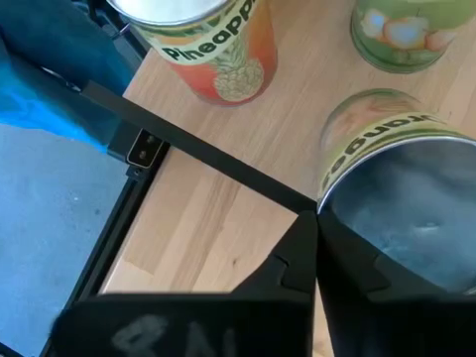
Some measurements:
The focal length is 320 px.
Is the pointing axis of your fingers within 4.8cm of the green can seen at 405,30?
no
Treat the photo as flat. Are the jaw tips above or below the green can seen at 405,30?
below
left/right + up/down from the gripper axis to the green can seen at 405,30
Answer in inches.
right by 2.2in, then up by 2.7in
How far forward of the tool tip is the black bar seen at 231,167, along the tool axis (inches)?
about 3.0in
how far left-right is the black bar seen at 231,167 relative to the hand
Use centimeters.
left by 3.7cm
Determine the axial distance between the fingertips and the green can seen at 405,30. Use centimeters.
about 8.9cm
